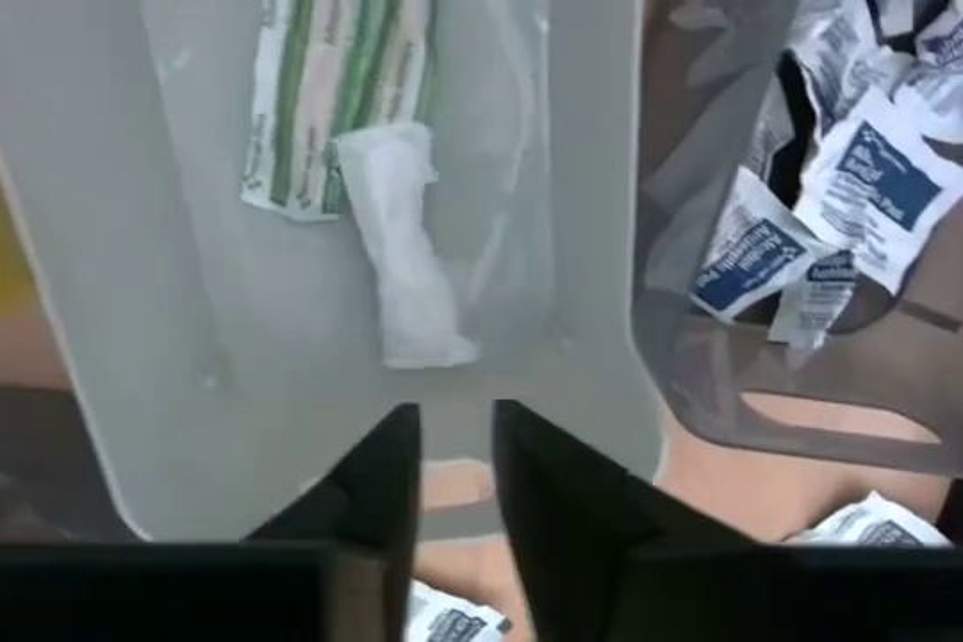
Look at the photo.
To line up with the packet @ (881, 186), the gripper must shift right.
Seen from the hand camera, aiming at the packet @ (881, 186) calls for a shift up.
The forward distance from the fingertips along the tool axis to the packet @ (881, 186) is 9.5 cm.
